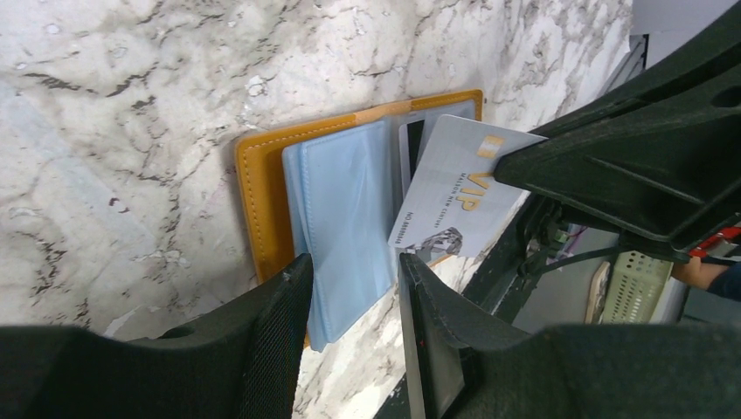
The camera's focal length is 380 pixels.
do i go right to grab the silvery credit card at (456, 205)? Yes
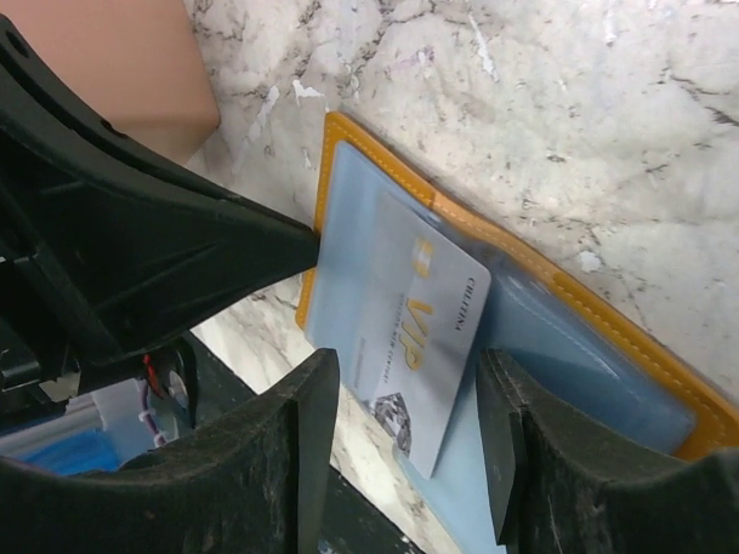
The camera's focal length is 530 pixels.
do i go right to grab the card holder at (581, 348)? Yes
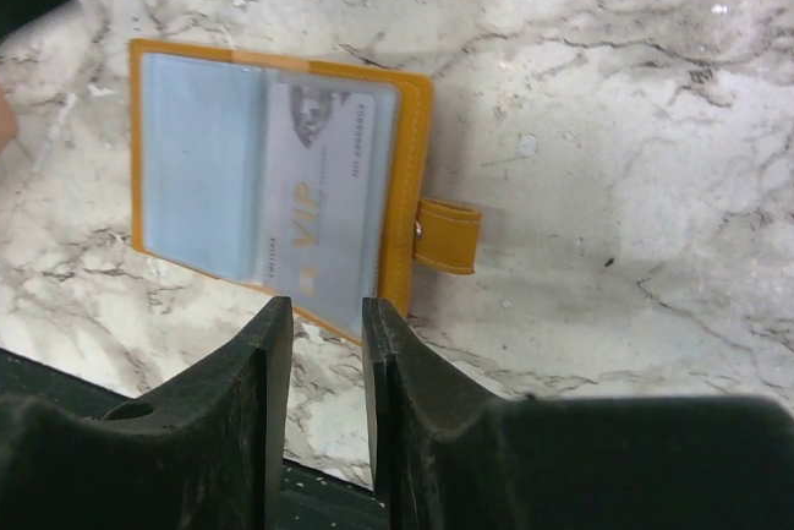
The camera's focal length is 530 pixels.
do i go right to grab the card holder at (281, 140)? No
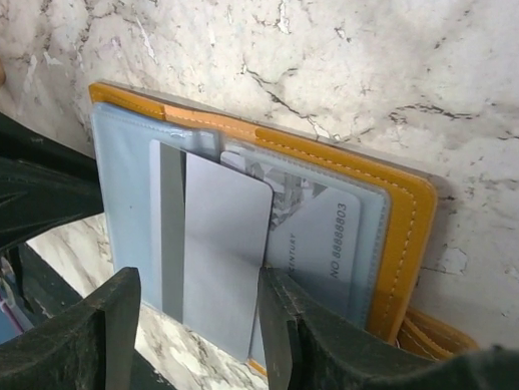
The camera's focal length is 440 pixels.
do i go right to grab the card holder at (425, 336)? Yes
